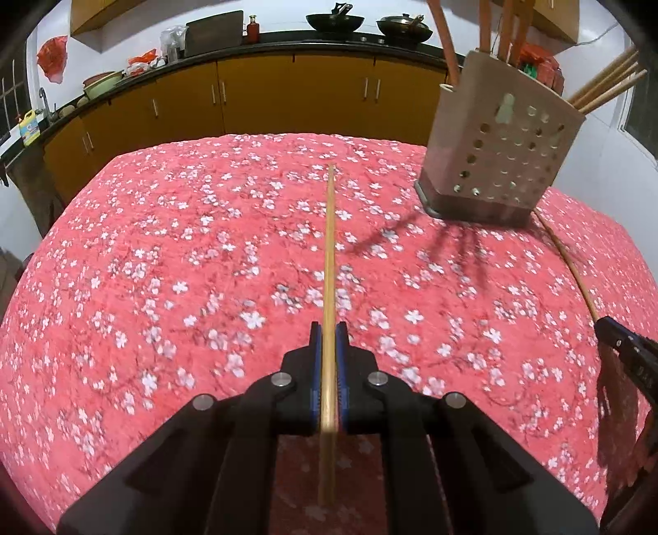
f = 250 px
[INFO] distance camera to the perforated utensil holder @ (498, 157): 15.1 centimetres.
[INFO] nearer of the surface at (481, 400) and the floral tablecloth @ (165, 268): The surface at (481, 400).
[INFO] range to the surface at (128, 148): 109.8 centimetres.
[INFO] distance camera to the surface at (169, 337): 12.1 centimetres.
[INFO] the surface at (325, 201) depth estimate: 20.5 centimetres.
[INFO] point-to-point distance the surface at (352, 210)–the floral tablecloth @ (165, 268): 15.0 centimetres.
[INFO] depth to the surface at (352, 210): 19.9 centimetres.
